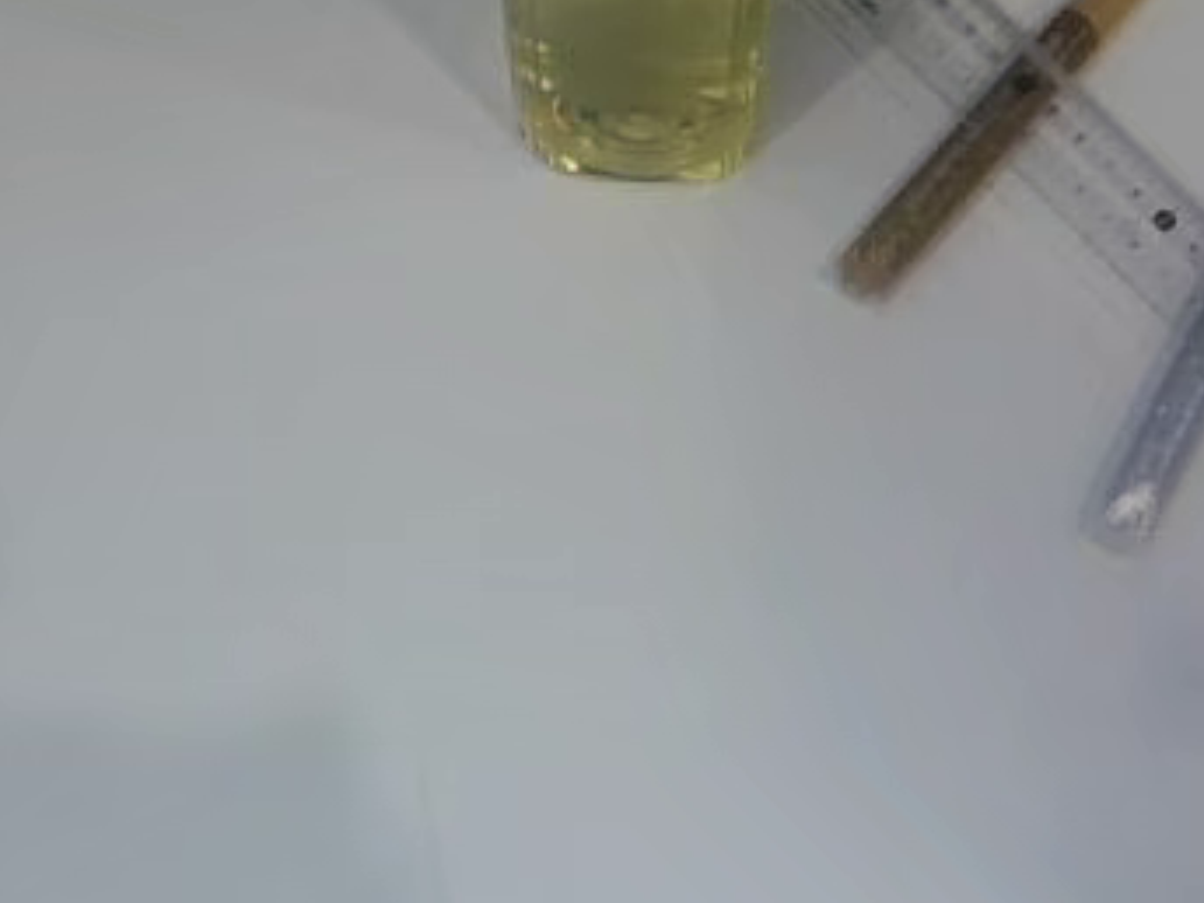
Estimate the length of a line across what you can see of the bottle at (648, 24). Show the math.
Actual span: about 5.7 cm
Opposite edges: (509, 24), (768, 24)
Span in the image = 768 - 509 = 259 px
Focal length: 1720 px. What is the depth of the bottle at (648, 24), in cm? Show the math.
Distance = focal length * actual span / span in the image = 1720 * 5.7 / 259 = 37.9 cm
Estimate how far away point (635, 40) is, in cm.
37.7
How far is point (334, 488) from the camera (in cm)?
40.0
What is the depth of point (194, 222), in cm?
41.3
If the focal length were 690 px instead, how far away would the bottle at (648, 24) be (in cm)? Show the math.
Distance = focal length * actual span / span in the image = 690 * 5.7 / 259 = 15.2 cm
